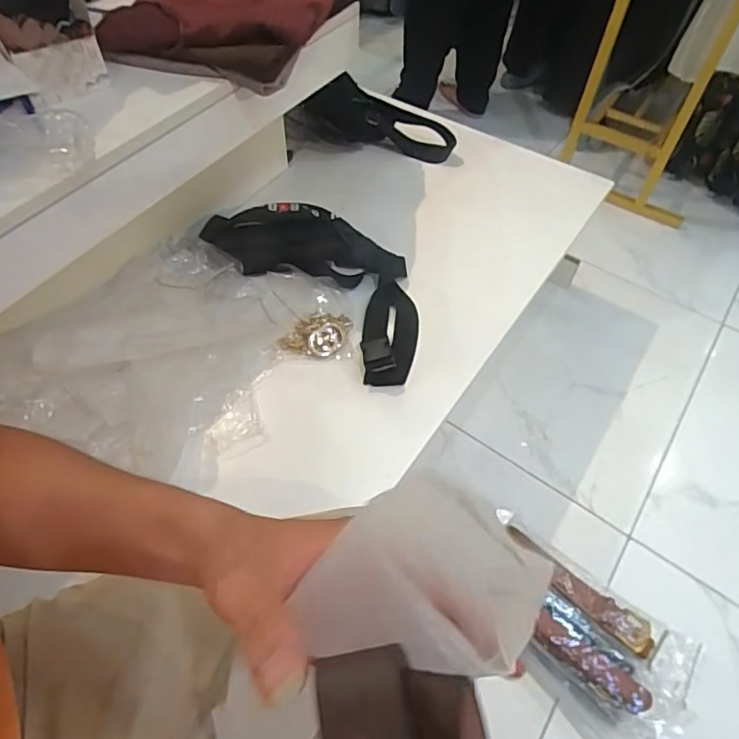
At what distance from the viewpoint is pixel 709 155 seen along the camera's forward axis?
1.50 m

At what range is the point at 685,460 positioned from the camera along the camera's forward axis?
1.07 m

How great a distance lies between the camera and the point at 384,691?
171 mm

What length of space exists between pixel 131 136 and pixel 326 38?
14.76 inches

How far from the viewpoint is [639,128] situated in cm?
145.6

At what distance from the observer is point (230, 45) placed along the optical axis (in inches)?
26.10

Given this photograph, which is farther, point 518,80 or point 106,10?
point 518,80

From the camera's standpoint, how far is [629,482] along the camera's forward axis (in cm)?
104.2

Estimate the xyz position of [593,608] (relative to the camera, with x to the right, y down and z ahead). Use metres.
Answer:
(0.339, 0.357, 0.878)

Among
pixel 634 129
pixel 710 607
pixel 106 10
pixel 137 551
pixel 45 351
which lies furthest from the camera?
pixel 634 129

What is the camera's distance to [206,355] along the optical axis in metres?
0.76

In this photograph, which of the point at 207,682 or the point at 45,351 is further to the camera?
the point at 45,351

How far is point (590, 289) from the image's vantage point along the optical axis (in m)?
1.30

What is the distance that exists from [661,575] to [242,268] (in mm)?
851

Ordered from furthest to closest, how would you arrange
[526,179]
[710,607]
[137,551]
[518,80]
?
[518,80] > [526,179] > [710,607] > [137,551]

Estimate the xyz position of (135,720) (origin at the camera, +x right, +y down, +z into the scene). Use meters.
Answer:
(-0.180, 0.265, 0.433)

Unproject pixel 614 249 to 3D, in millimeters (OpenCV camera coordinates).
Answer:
(595, -300, 1333)

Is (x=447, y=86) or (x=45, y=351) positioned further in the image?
(x=447, y=86)

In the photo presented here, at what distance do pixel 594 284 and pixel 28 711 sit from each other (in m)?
1.27

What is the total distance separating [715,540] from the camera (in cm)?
98.8

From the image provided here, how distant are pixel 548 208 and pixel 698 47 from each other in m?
0.74

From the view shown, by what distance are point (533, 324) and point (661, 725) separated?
0.72 metres

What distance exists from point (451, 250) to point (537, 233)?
0.16m
